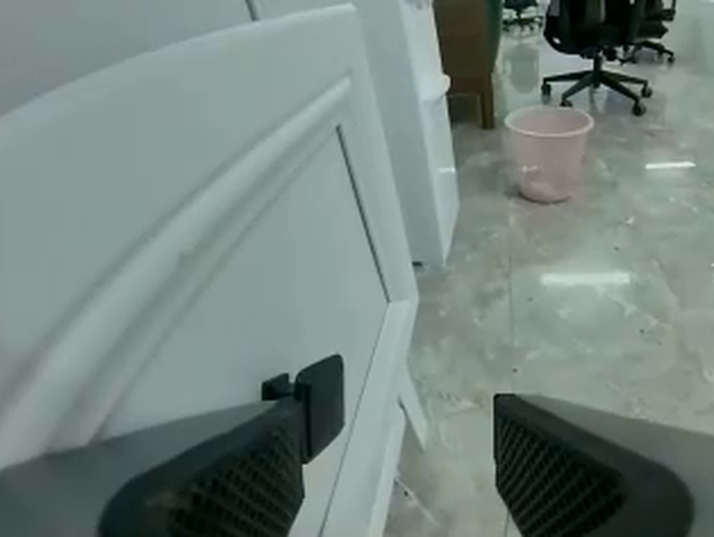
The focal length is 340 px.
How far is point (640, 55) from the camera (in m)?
2.660
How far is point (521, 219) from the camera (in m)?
1.047
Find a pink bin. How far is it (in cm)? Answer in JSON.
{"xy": [546, 137], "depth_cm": 92.8}
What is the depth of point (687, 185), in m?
1.017
